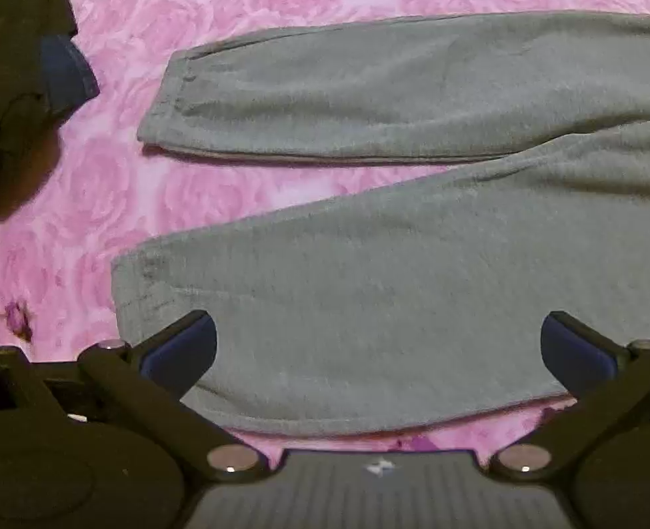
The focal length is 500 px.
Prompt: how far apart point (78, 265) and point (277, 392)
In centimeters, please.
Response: approx. 22.8 cm

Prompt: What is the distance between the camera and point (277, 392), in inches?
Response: approx. 14.5 in

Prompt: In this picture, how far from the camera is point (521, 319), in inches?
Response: approx. 14.4 in

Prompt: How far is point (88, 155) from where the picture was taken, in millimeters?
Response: approx. 484 mm

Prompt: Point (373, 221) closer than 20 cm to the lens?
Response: no

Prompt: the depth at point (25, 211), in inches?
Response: approx. 18.4 in

